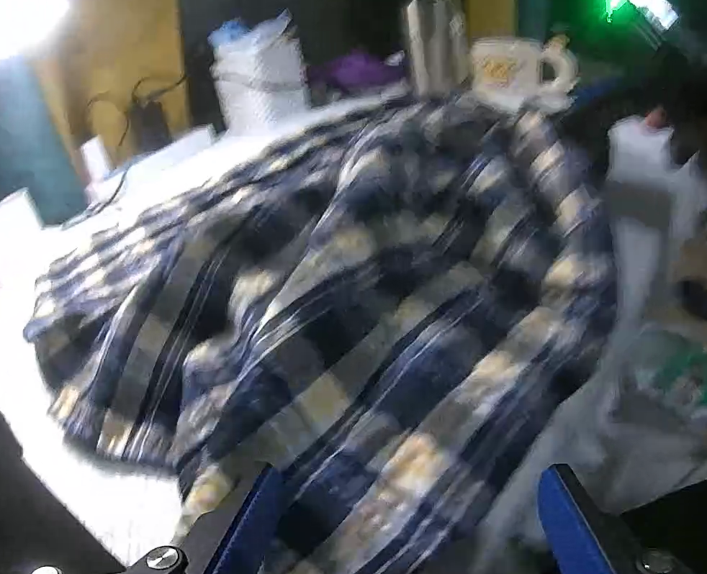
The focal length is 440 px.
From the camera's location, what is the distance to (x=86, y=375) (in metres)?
0.184

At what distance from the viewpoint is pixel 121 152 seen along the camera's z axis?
494 mm

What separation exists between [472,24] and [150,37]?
64.8 centimetres

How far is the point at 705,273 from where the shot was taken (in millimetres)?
1265

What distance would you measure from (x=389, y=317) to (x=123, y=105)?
1.632 feet

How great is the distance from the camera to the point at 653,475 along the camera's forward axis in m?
0.219

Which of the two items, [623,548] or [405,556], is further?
[405,556]

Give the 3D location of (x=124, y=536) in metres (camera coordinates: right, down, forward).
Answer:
(-0.087, 0.084, 0.125)

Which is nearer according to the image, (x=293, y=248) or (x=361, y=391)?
(x=361, y=391)

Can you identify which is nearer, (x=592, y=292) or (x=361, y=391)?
(x=361, y=391)

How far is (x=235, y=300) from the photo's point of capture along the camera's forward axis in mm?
194

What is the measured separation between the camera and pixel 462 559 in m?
0.104

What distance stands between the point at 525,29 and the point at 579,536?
1.100 m

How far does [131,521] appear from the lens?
130mm

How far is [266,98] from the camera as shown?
526mm

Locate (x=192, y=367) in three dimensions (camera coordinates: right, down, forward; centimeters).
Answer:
(-6.6, 3.0, 16.9)

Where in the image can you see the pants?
(342, 312)

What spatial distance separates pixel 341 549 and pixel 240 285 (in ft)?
0.417
